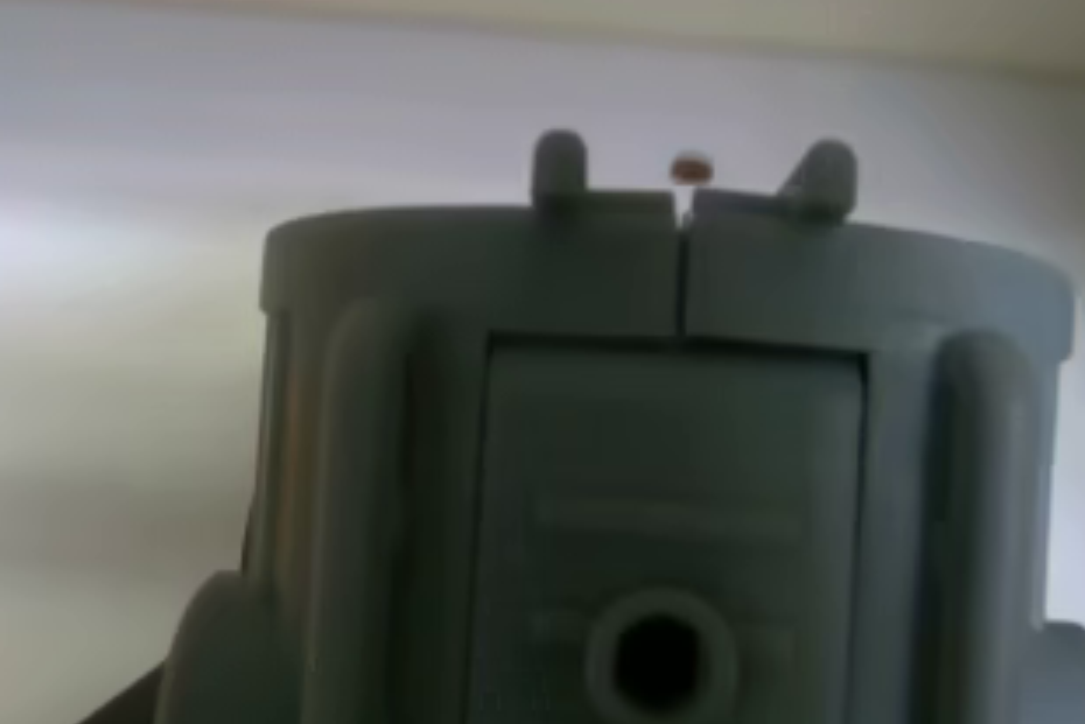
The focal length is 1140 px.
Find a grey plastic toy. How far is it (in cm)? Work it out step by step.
Position in the image: (635, 715)
Opposite edges: (246, 564), (1041, 564)
Size in pixels = 1041 - 246 = 795 px
True size ≈ 4.8 cm
Depth = focal length × true size / size in pixels = 1140 × 4.8 / 795 = 6.9 cm
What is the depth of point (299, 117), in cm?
20.8
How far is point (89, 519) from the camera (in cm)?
15.9
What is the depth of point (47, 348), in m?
0.176
